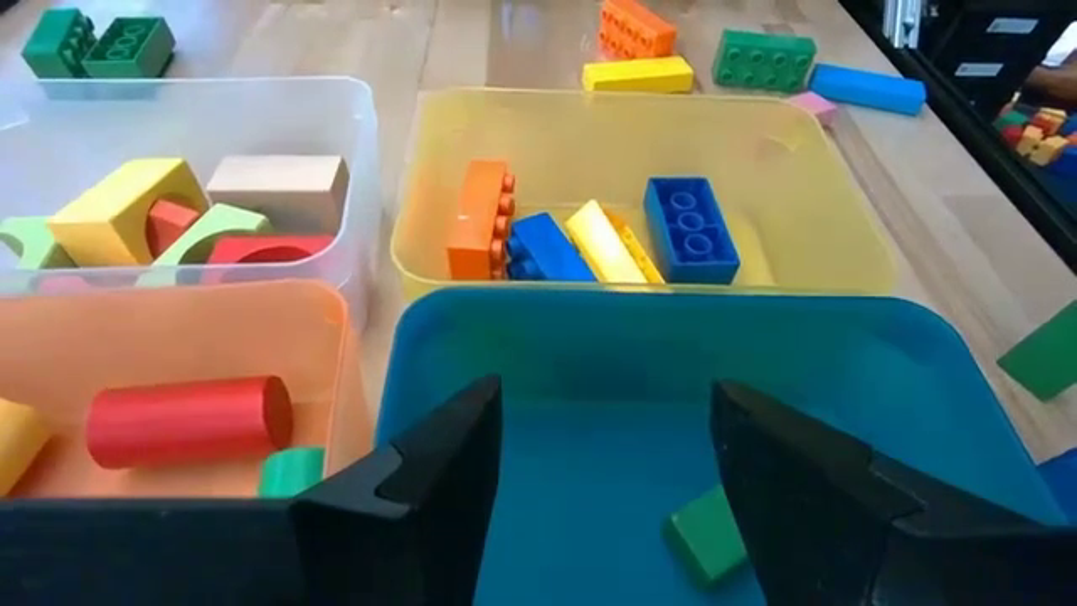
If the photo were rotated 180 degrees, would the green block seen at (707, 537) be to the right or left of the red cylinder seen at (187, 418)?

Left.

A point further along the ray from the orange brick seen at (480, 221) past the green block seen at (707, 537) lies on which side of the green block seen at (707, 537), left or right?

Right.

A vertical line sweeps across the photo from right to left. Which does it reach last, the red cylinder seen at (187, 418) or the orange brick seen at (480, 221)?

The red cylinder.

